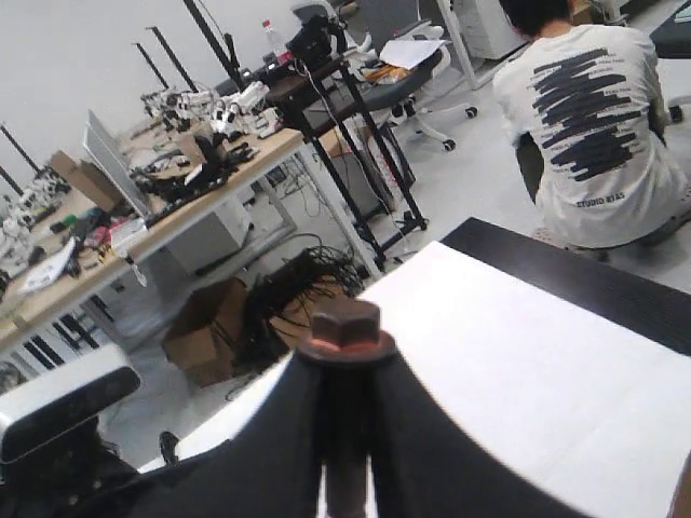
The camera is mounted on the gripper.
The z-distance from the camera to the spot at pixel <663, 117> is 145 centimeters.
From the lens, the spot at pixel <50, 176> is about 319 centimeters away.
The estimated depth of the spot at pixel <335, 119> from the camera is 212 centimeters.
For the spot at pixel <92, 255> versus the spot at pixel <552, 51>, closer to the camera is the spot at pixel <552, 51>.
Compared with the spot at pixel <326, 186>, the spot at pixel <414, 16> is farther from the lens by 89 centimeters.
